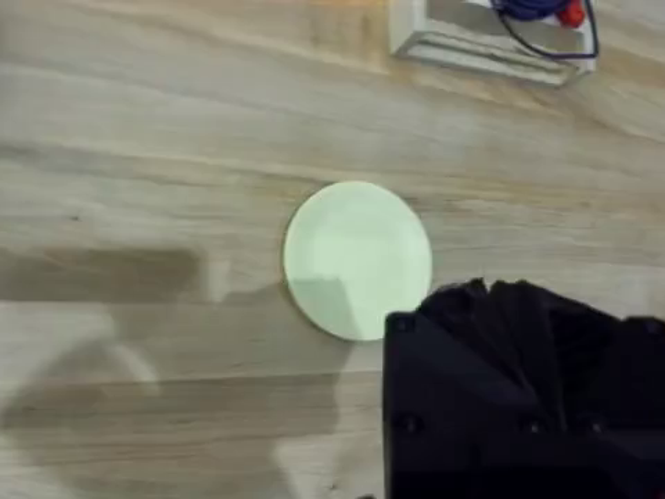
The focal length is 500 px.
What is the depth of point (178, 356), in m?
0.31
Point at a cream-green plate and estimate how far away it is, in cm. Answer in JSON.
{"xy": [356, 241], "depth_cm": 36.5}
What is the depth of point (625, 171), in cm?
51.0
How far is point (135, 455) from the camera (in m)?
0.29
